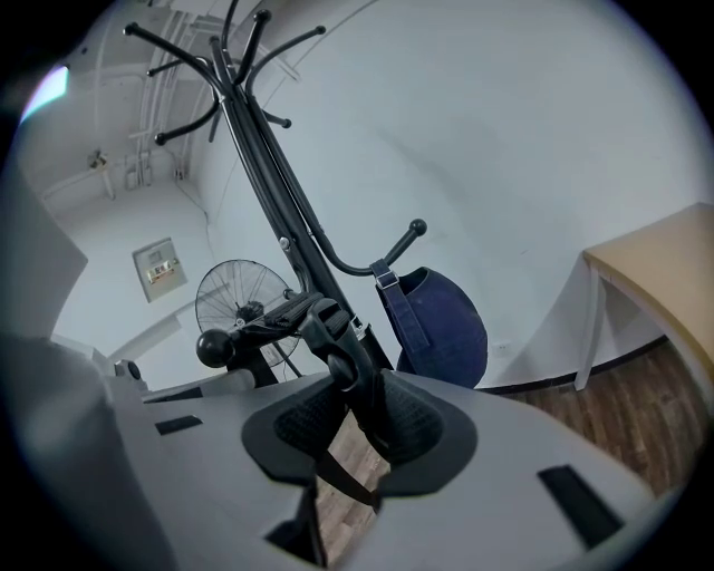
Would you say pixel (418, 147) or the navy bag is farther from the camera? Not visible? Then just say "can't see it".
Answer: pixel (418, 147)
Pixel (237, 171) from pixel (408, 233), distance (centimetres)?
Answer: 154.1cm
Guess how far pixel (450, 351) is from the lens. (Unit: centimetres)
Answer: 17.1cm
